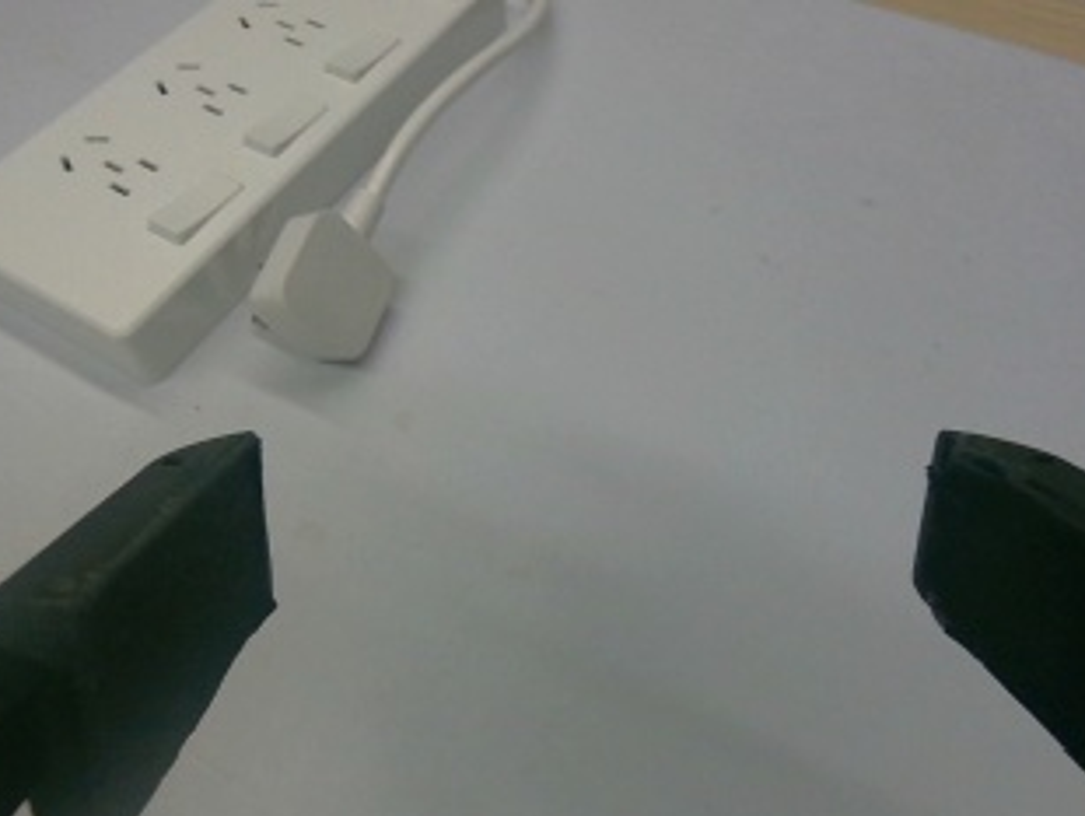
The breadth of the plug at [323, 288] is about 3.6 cm.
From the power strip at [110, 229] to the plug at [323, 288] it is 7.3 cm.
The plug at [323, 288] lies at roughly 21.7 cm from the camera.
